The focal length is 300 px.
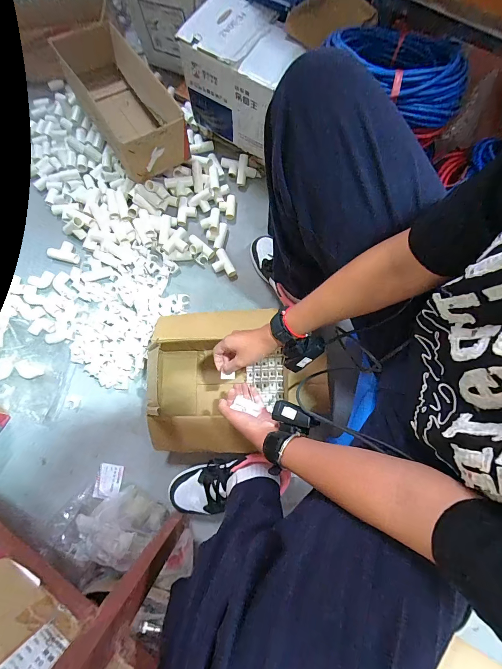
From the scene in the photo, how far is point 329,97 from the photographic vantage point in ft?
1.063

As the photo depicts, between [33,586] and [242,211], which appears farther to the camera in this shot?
[242,211]

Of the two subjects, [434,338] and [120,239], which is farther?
[120,239]

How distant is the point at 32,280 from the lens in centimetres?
75.9

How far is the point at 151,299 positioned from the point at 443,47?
76.4 centimetres

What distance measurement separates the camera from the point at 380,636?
25.8 cm

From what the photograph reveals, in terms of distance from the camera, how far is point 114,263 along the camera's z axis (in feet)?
2.503

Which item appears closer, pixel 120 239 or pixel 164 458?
pixel 164 458

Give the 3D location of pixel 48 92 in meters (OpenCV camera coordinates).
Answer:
(-0.604, -0.724, 0.907)

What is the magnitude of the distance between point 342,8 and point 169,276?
2.099 ft

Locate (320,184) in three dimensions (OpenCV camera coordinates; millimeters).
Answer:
(82, -178, 361)

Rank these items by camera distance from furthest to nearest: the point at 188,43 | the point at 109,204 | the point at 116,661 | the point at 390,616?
the point at 109,204 > the point at 188,43 > the point at 116,661 > the point at 390,616

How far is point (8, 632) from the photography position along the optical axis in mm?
264

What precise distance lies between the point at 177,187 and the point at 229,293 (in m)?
0.320

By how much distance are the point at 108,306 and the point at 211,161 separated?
0.464m

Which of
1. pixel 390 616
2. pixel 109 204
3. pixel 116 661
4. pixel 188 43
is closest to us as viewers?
pixel 390 616

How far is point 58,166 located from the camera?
830 mm

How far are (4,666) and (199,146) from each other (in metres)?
0.990

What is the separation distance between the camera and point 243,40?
2.124ft

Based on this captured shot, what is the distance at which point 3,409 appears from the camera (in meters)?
0.688

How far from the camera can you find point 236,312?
2.273ft

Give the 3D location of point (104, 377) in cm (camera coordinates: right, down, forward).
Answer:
(-33.9, 9.8, 70.2)

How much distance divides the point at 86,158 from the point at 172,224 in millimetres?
322
